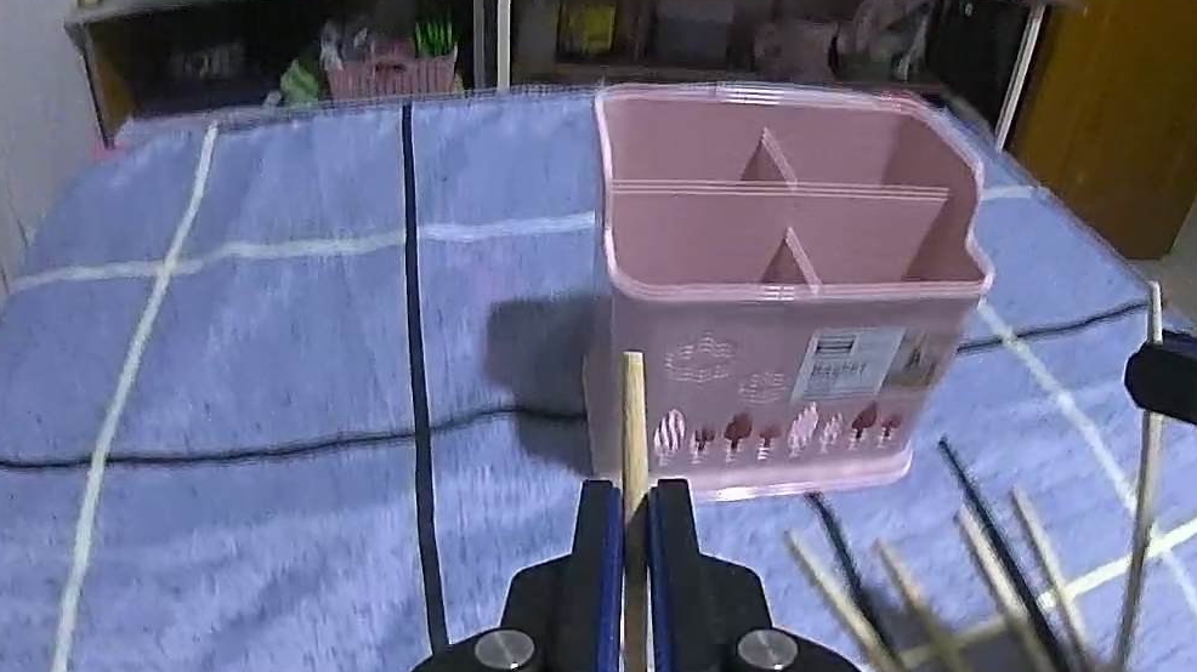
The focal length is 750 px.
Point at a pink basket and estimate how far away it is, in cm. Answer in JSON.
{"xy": [787, 311], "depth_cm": 25.0}
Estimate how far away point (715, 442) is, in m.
0.29
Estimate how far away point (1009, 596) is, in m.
0.27
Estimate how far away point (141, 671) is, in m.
0.21
